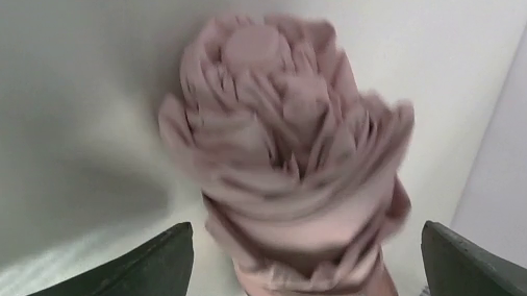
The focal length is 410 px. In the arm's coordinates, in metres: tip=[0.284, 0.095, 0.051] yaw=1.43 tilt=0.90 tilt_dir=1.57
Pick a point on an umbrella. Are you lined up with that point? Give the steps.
Umbrella: pixel (287, 168)
Spot straight below the gripper: (306, 222)
Offset right in the picture ≈ -0.010 m
Offset up in the picture ≈ 0.038 m
Picture right, in the arm's axes = (cos(yaw), sin(yaw)) = (cos(1.43), sin(1.43)) = (0.140, 0.990)
Picture up, in the arm's axes = (-sin(yaw), cos(yaw)) = (-0.990, 0.140)
Move = offset right · picture right + offset up · picture up = -0.010 · (0.140, 0.990) + 0.038 · (-0.990, 0.140) = (-0.039, -0.005) m
Target = tip + move = (0.284, 0.095) + (-0.039, -0.005) = (0.245, 0.090) m
Distance to move = √((-0.039)² + (-0.005)²) = 0.039 m
Lined up (within 0.02 m)? 0.039 ≥ 0.02, so no
